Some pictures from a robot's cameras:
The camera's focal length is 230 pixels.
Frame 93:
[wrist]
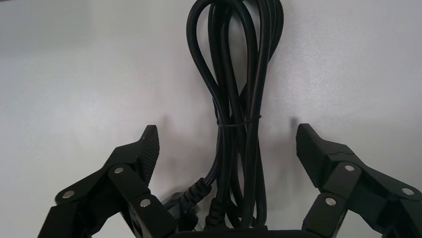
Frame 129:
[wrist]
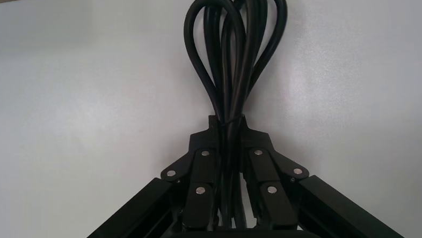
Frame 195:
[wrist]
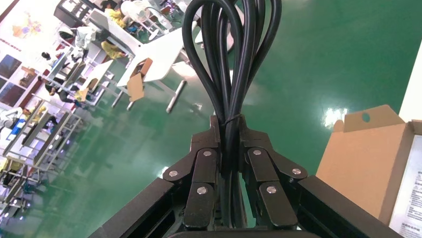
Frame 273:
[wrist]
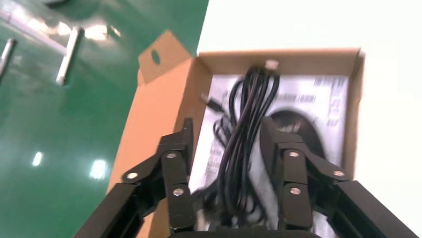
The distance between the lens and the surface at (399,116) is 9 in.
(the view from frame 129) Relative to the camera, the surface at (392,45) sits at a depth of 6 in.
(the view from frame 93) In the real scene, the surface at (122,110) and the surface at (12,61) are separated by 4 in, point to point.
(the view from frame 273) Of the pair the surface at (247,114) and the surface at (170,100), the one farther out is the surface at (170,100).
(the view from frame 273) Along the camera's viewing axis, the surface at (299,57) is 10 in out.
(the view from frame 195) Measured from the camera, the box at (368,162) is 20 in away.
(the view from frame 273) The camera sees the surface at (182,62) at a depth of 12 in.
